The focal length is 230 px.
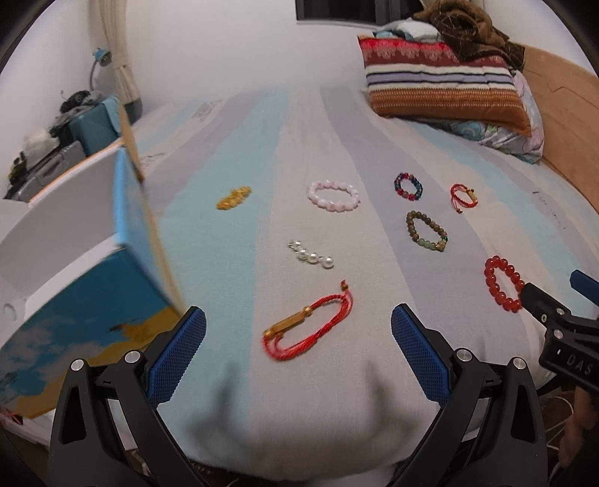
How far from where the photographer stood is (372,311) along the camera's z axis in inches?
7.45

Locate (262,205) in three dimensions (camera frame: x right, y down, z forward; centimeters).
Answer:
(-4.6, -5.2, 29.2)

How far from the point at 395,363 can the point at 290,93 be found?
106.5 cm

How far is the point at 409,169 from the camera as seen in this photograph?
0.386m

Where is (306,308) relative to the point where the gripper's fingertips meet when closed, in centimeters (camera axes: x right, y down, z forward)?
(0.8, 1.7, 5.7)

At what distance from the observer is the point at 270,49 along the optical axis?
84.9cm

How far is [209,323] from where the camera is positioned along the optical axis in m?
0.183

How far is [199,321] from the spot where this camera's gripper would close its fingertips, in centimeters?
5.6

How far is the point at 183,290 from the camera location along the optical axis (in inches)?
8.09

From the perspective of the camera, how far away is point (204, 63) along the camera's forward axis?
86.2cm

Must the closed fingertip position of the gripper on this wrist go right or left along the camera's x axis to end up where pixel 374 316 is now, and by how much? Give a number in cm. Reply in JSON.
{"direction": "right", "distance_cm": 6.7}

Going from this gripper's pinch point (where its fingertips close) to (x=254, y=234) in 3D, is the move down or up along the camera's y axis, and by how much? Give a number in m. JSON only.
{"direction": "up", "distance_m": 0.048}

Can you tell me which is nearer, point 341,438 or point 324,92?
point 341,438

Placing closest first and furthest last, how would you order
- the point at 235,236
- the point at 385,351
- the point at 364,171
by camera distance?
the point at 385,351 < the point at 235,236 < the point at 364,171

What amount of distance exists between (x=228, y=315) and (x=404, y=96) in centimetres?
87.0

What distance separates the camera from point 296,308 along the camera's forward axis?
0.193 m

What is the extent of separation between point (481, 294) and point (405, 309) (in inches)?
7.11

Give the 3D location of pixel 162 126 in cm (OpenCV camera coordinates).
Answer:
(-53.8, -47.4, 71.1)

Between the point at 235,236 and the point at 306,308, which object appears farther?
the point at 235,236

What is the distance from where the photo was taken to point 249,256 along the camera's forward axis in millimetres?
234

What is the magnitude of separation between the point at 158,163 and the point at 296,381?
0.522 metres

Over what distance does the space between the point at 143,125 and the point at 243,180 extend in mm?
841

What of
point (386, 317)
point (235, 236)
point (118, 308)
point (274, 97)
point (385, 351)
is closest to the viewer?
point (118, 308)

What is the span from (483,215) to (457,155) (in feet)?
1.000

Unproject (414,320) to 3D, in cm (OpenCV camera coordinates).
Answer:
(5.2, 3.3, 9.0)

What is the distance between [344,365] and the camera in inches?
6.22

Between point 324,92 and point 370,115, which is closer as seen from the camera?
point 370,115
